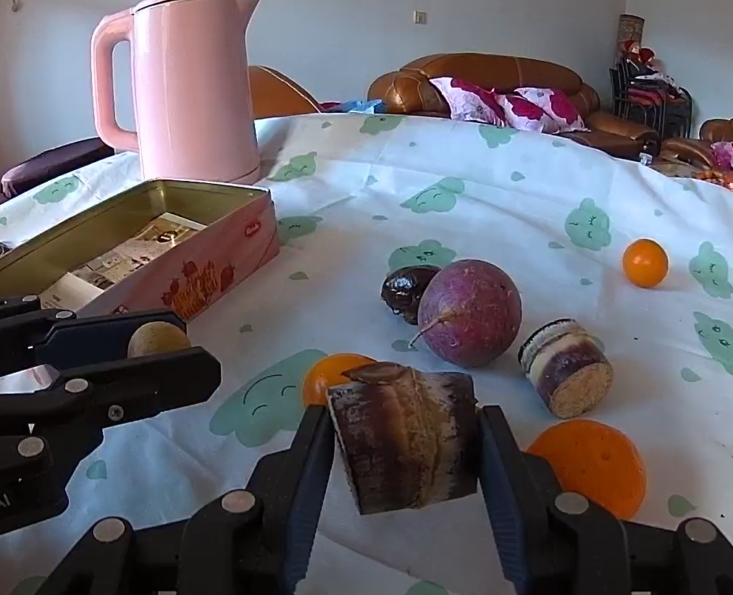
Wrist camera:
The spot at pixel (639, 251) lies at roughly 28cm from the camera.
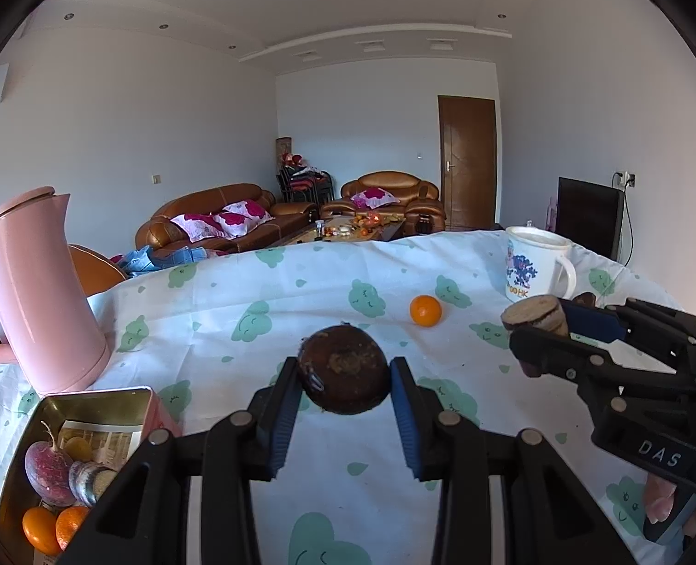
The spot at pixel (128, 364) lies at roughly 24cm from the camera.
